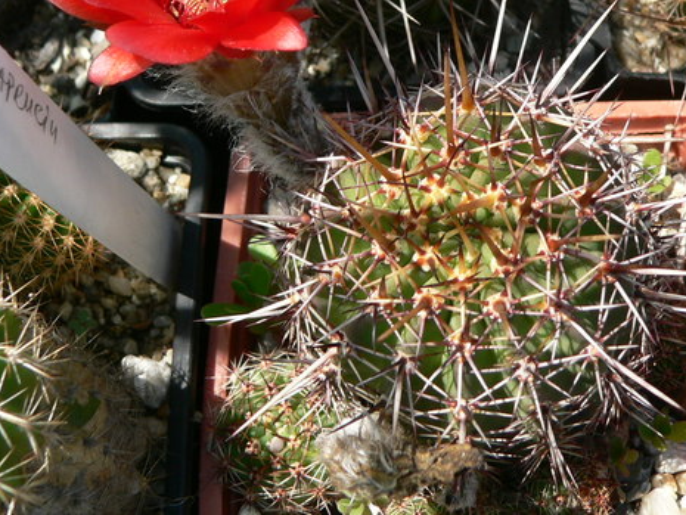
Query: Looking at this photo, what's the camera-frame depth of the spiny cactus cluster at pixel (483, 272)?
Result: 23.6 cm.
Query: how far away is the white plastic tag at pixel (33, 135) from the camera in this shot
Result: 23.8 cm.
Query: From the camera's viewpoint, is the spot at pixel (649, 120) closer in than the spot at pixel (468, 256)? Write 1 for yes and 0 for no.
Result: 0
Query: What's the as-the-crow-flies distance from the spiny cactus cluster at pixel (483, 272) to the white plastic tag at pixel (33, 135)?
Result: 7.5 cm.
